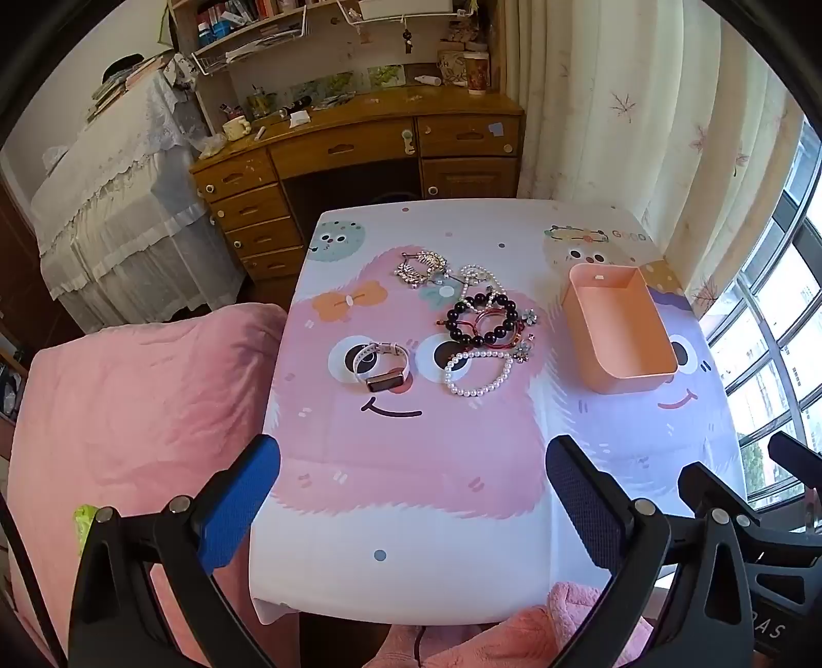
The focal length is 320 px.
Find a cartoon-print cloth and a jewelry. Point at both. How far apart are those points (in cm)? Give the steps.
Cartoon-print cloth: pixel (412, 504), depth ~ 29.8 cm
Jewelry: pixel (475, 353), depth ~ 37.7 cm
Gap across the image ~ 17.2 cm
Depth gap = 37.7 - 29.8 = 7.9 cm
Distance = sqrt(gap across the image**2 + depth gap**2) = sqrt(17.2**2 + 7.9**2) = 18.9 cm
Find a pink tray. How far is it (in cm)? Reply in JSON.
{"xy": [623, 349], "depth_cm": 35.7}
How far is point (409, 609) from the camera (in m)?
0.237
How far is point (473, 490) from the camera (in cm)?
29.8
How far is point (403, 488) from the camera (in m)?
0.308
